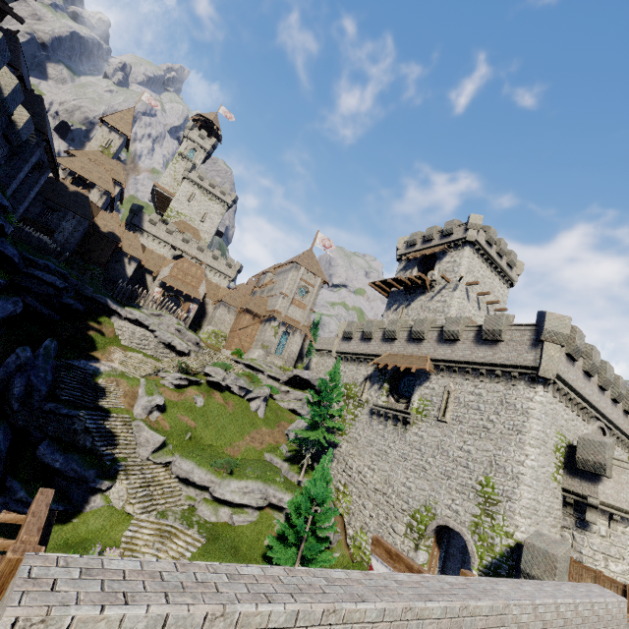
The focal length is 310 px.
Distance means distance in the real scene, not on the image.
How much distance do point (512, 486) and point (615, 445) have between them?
1511 cm

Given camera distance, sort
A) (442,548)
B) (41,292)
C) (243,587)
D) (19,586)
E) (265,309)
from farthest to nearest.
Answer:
(265,309)
(41,292)
(442,548)
(243,587)
(19,586)

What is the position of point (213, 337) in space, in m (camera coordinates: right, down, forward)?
(-14.64, 3.36, 45.72)

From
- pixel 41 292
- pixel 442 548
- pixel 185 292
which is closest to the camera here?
pixel 442 548

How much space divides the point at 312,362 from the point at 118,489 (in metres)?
43.3

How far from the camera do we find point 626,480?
17.7 meters

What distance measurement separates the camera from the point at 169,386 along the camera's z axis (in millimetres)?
29219

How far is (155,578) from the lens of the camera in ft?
13.0

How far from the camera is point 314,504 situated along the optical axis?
17156 mm

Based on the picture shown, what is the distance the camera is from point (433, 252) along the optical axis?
1462 inches

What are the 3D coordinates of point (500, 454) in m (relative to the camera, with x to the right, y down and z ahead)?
(10.88, 8.18, 18.38)

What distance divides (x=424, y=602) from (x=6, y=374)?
26128 millimetres

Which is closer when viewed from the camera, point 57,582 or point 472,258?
point 57,582

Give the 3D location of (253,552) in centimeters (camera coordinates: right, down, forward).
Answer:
(-364, 1411, 1862)

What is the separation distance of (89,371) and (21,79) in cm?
2169

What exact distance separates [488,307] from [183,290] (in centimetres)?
3890

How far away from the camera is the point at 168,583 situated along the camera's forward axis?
3957 millimetres

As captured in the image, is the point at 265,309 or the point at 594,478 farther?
the point at 265,309

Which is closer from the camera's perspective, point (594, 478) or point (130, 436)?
point (594, 478)

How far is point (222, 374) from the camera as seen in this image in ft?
106

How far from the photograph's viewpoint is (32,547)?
3.78 metres

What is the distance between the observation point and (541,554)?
13883 millimetres

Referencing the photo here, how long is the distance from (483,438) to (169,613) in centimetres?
2047
